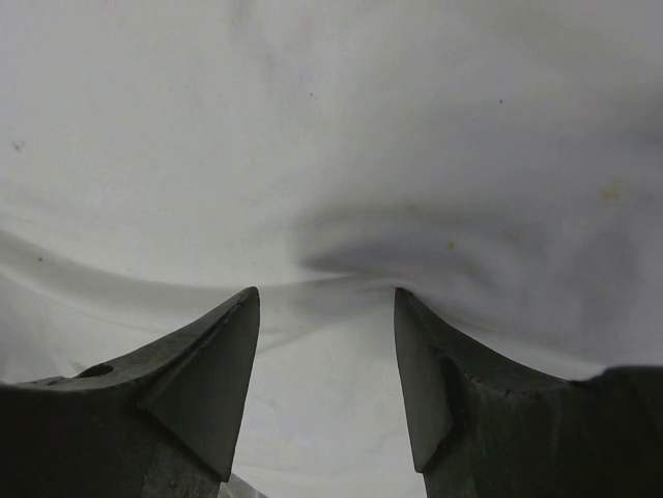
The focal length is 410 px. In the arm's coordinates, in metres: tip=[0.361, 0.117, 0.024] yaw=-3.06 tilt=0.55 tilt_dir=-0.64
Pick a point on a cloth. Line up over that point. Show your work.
Cloth: pixel (325, 155)
Going straight down, the gripper lands at: (337, 282)
Gap right in the image ≈ -0.004 m
Gap up in the image ≈ 0.049 m
Image right, in the arm's axes = (cos(yaw), sin(yaw)) = (cos(-3.06), sin(-3.06)) = (-0.997, -0.082)
Image up, in the arm's axes = (-sin(yaw), cos(yaw)) = (0.082, -0.997)
Move = gap right · image right + gap up · image up = -0.004 · (-0.997, -0.082) + 0.049 · (0.082, -0.997) = (0.008, -0.049) m
New position = tip + move = (0.361, 0.117) + (0.008, -0.049) = (0.369, 0.068) m
Length of the move = √(0.008² + (-0.049)²) = 0.050 m
Lined up before moving (within 0.02 m)? 0.050 ≥ 0.02, so no
